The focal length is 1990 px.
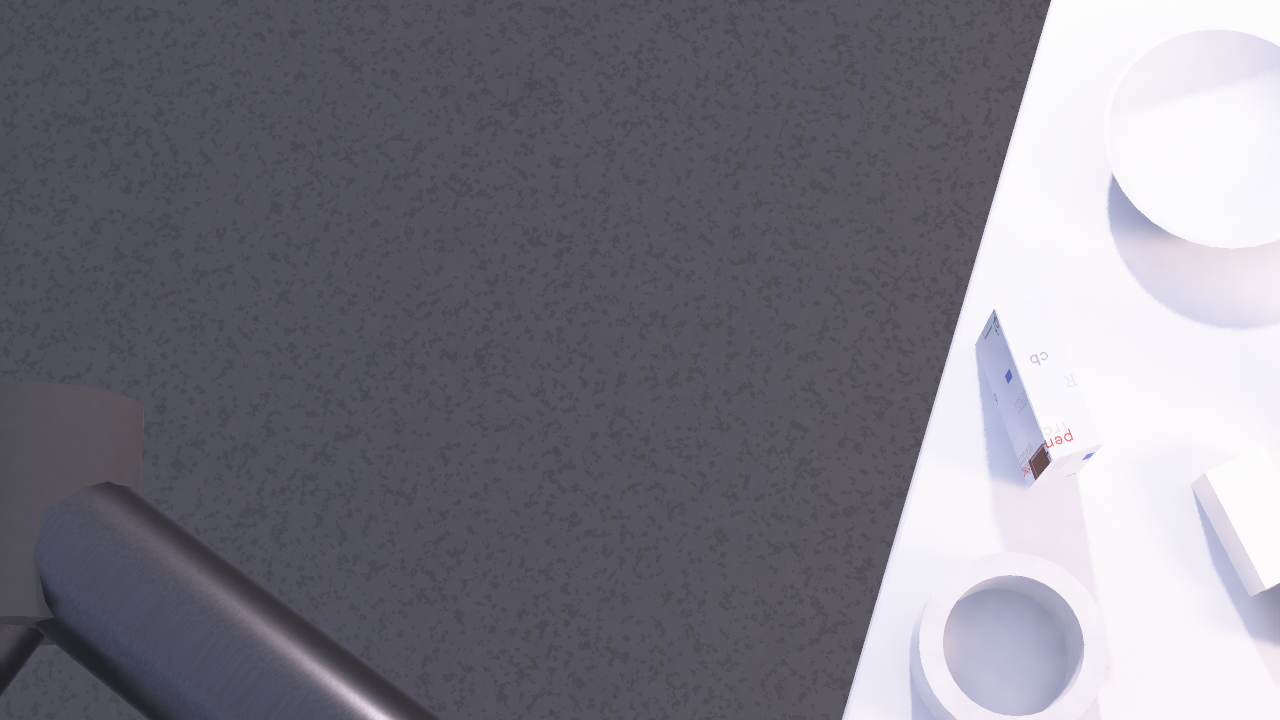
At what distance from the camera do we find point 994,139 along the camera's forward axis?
7.256ft

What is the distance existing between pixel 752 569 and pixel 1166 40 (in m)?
1.014

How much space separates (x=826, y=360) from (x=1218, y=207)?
3.213 ft

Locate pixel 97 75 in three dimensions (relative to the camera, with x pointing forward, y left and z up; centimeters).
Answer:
(225.4, 61.4, 32.2)

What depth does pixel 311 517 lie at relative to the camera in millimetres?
2114

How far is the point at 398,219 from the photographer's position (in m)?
2.201

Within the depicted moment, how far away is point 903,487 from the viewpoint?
2.109m

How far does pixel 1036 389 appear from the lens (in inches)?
42.64

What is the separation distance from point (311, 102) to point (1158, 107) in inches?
49.29

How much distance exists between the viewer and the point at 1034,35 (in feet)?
7.361

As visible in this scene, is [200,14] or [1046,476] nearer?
[1046,476]

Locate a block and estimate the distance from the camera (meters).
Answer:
[1246,516], 1.105 meters

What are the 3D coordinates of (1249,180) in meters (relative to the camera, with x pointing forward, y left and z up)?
(1.188, -0.364, 0.107)

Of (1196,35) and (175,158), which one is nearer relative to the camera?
(1196,35)

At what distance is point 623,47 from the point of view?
2.250 metres

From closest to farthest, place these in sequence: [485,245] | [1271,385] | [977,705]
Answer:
[977,705] < [1271,385] < [485,245]

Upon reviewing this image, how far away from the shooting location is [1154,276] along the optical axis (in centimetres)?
117.7

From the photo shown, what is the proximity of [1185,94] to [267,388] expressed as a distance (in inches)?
47.82
